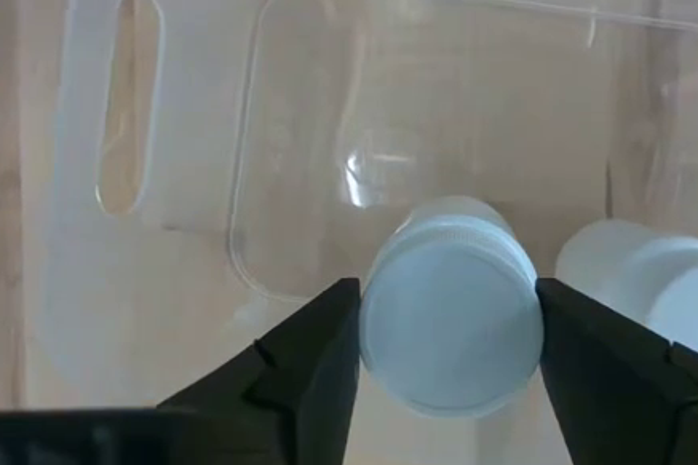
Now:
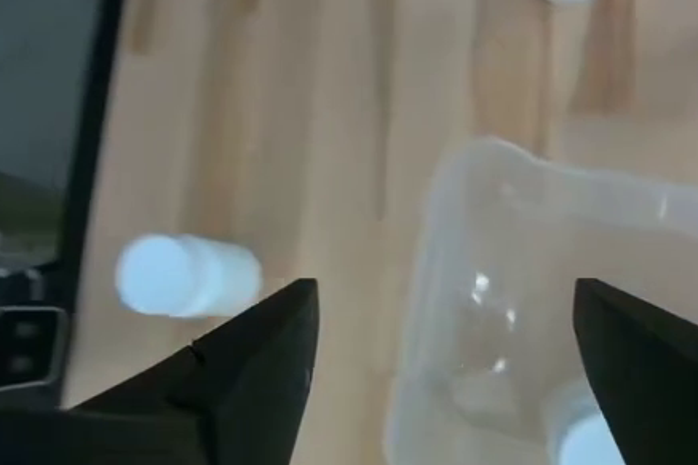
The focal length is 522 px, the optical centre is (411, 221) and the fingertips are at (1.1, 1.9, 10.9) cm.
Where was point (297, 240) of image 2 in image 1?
[15, 54]
